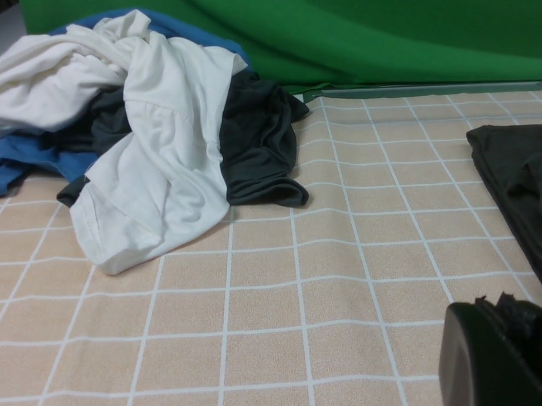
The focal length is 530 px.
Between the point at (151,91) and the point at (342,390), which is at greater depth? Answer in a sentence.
The farther one is the point at (151,91).
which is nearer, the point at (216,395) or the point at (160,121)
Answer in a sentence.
The point at (216,395) sits closer.
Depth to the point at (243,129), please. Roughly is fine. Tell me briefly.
Maybe 0.49 m.
